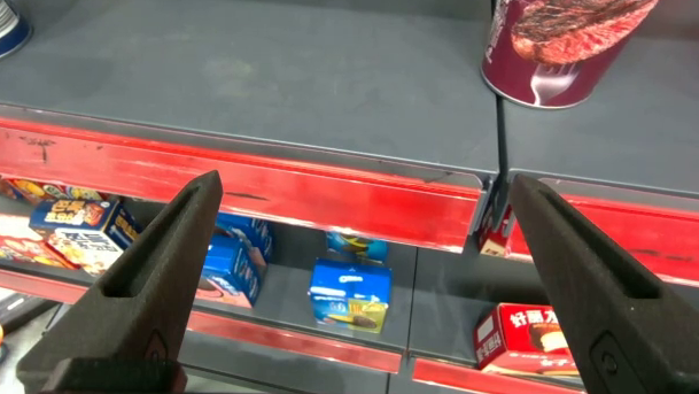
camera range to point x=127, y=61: 25.8 centimeters.
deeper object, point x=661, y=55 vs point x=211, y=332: Point x=211, y=332.
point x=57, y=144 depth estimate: 22.9 centimeters.
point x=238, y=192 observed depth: 22.7 centimeters.
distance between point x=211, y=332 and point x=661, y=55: 64.3 centimeters.
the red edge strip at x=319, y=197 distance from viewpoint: 21.6 centimeters.
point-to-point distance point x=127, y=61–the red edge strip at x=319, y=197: 17.3 centimeters.
